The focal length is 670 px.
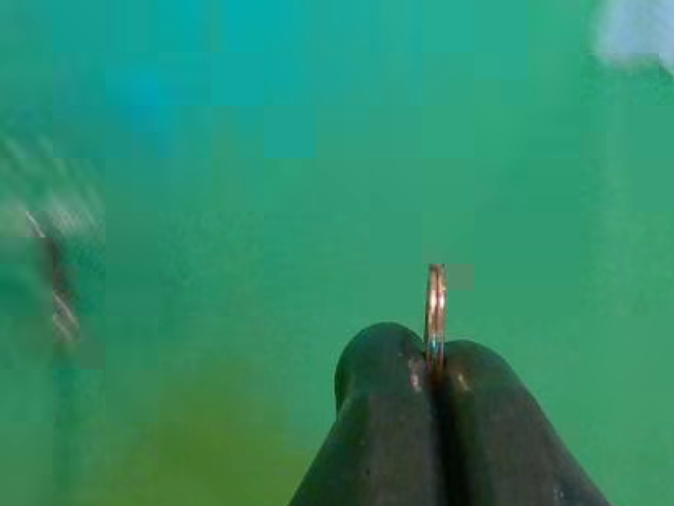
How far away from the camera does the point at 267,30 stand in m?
0.15

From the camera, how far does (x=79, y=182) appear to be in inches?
5.48

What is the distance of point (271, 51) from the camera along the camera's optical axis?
15.2 cm

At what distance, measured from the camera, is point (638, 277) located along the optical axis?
0.695 feet

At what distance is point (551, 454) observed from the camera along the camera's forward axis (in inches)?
2.60

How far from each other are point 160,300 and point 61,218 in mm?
26

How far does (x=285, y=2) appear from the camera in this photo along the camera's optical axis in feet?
0.50

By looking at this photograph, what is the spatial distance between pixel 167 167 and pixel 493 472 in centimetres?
10.5

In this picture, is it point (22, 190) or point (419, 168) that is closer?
point (22, 190)

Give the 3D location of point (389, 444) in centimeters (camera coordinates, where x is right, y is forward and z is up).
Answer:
(0.5, 6.7, -1.9)

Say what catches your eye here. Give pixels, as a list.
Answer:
- key ring [434, 310]

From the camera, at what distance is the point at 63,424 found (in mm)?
146

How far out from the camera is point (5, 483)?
0.473 feet

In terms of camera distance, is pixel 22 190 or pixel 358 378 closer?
pixel 358 378

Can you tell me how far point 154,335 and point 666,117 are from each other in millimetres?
165

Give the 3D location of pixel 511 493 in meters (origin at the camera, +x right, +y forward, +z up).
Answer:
(0.016, 0.061, -0.023)

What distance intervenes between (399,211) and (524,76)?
0.171ft
